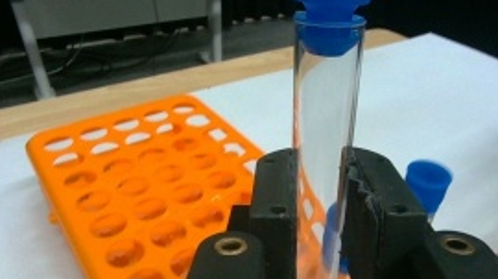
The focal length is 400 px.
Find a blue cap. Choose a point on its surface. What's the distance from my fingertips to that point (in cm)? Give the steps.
Where the fingertips would meet: at (316, 197), depth: about 11.4 cm
Blue cap: at (430, 178), depth: about 14.5 cm
Forward = object depth - fingertip depth = 14.5 - 11.4 = 3.1 cm
Right of the fingertips: about 4.4 cm
Down from the fingertips: about -0.5 cm
Total distance = sqrt(forward^2 + right^2 + down^2) = sqrt(3.1^2 + 4.4^2 + (-0.5)^2) = 5.4 cm
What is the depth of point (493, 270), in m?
0.065
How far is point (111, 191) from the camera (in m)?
0.226
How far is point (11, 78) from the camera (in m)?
1.749
